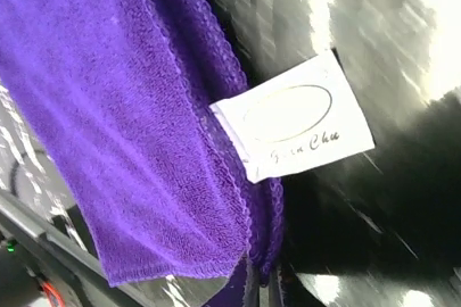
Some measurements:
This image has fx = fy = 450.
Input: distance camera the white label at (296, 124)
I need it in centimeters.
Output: 10.9 centimeters
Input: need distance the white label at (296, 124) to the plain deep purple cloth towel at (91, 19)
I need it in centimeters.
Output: 8.0 centimeters
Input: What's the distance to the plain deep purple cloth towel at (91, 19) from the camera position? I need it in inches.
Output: 5.5 inches
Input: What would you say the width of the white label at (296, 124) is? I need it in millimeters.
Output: 24 millimeters
